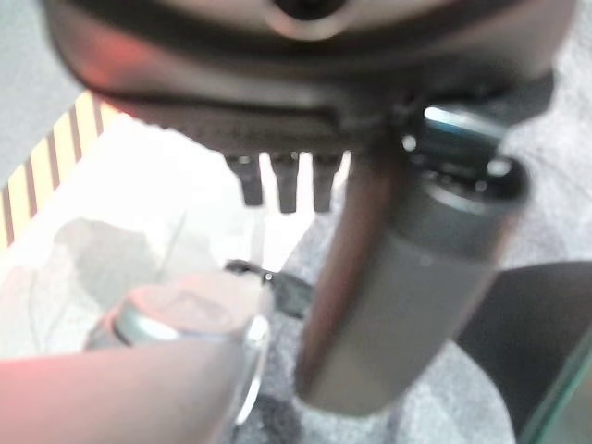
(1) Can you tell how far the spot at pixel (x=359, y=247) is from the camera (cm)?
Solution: 7.8 cm
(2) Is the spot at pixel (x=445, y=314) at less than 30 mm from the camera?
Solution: No
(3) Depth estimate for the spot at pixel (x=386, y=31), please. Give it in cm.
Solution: 5.1 cm
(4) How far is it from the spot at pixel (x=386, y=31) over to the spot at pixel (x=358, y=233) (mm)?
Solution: 47 mm
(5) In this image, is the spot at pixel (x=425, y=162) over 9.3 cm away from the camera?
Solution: No
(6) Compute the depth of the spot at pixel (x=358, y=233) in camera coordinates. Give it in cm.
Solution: 7.9 cm
